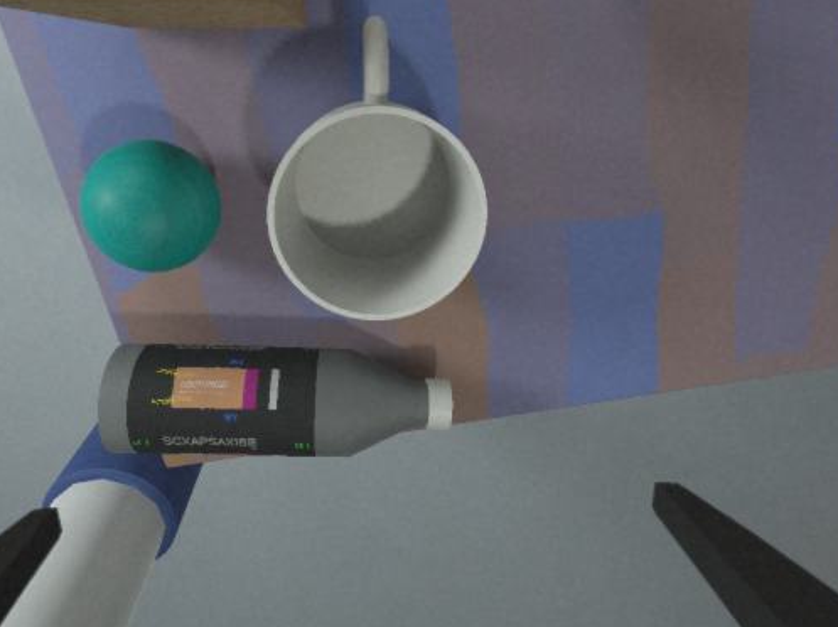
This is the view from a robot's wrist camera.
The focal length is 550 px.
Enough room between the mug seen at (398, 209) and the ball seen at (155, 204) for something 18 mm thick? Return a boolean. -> True
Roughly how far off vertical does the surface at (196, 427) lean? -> Approximately 85°
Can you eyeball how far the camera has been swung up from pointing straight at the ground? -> Approximately 26°
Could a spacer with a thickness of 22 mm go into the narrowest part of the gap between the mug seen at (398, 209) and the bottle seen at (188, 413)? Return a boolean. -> True
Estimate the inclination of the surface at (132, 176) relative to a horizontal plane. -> Approximately 39°
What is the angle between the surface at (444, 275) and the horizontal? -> Approximately 89°
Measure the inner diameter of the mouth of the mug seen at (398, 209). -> Approximately 90 mm
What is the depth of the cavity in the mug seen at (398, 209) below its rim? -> Approximately 71 mm
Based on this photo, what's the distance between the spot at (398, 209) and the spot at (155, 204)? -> Approximately 128 mm
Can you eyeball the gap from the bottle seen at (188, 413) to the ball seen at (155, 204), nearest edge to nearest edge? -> Approximately 51 mm
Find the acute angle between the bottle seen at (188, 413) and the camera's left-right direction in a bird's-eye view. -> Approximately 4°
